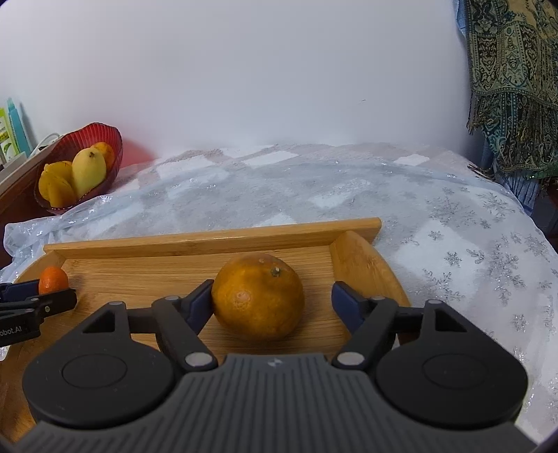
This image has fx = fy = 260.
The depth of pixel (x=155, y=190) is 14 in.
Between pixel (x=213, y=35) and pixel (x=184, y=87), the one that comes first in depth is pixel (x=213, y=35).
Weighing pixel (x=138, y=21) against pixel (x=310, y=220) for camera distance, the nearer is pixel (x=310, y=220).
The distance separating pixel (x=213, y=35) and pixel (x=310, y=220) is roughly 15 in.
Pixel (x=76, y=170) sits 13 in from the camera.
